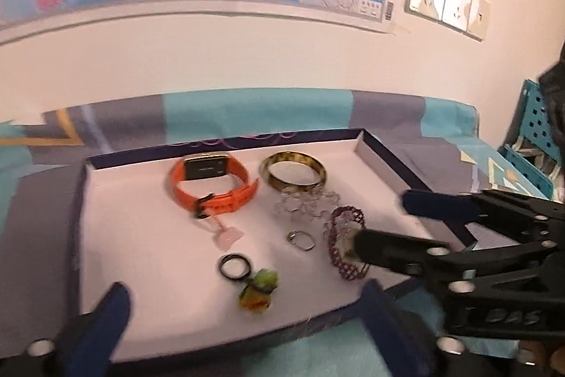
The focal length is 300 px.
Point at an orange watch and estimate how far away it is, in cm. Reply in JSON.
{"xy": [207, 165], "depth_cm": 26.8}
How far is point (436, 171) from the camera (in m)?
0.33
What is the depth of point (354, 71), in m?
0.38
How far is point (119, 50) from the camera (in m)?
0.28
